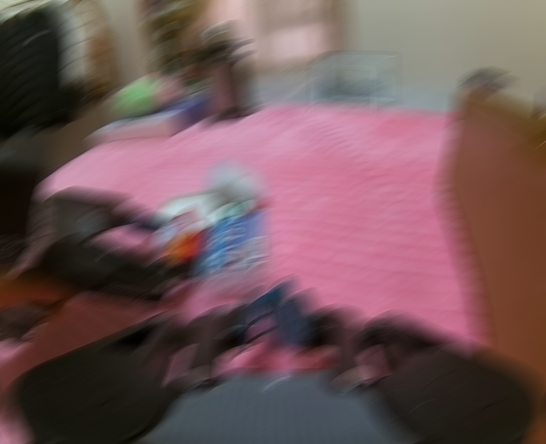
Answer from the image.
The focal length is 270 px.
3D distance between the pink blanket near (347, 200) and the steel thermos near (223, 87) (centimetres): 52.9
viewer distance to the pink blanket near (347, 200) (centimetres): 30.3
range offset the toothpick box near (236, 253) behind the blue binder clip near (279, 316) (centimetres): 9.2
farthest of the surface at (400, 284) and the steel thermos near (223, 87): steel thermos near (223, 87)
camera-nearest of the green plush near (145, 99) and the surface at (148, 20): green plush near (145, 99)
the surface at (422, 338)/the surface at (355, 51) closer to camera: surface at (422, 338)
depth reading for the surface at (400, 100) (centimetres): 76.1
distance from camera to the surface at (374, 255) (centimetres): 22.8
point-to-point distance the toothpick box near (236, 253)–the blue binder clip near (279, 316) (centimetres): 9.9
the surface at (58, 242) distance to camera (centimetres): 13.8
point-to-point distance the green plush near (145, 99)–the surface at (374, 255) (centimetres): 76.5
